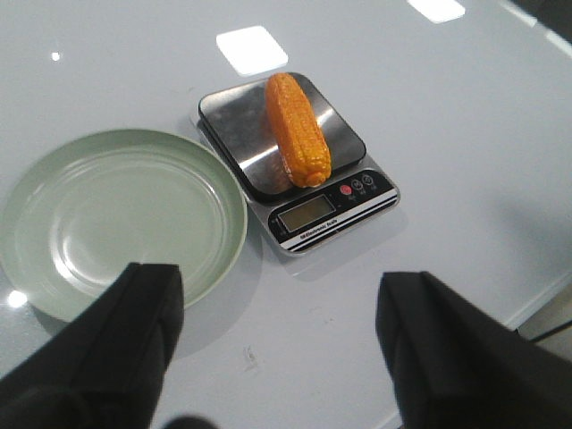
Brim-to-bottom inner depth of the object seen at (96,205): 21 millimetres
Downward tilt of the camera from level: 55 deg
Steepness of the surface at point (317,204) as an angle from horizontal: 4 deg
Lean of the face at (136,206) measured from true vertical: 89 deg
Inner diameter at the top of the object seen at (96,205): 185 millimetres
